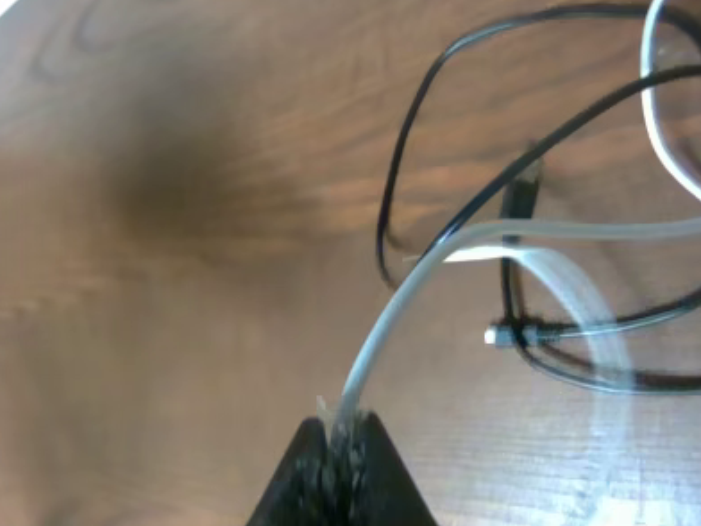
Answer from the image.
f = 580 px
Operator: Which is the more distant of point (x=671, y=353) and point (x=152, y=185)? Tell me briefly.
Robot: Point (x=152, y=185) is further.
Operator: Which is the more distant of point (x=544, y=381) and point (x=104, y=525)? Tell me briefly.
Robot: Point (x=104, y=525) is further.
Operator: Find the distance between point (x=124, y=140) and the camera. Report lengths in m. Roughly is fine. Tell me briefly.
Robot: Roughly 0.49 meters from the viewpoint.
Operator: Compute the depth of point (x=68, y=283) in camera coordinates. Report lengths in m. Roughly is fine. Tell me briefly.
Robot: I'd say 0.54 meters.
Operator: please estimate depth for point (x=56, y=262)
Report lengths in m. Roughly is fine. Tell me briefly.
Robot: Point (x=56, y=262) sits about 0.55 meters away.
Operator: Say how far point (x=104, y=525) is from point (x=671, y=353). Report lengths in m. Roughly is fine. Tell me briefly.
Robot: roughly 0.47 meters
